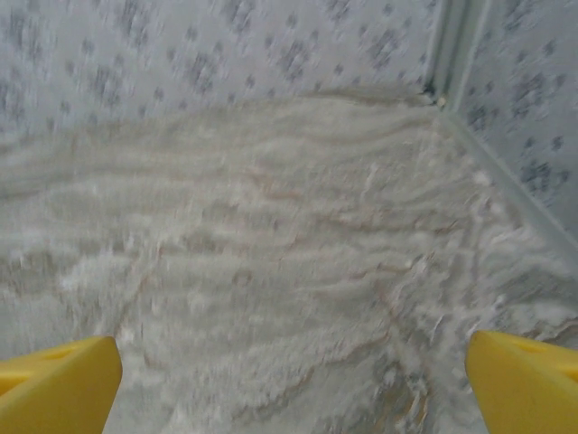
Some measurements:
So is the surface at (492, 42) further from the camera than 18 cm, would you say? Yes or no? Yes.
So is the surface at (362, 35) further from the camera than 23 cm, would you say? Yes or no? Yes.
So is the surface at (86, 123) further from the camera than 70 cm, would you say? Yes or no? No.
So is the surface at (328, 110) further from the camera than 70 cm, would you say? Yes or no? No.
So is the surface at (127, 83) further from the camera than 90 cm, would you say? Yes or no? No.
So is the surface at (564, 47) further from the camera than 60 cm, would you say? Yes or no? No.
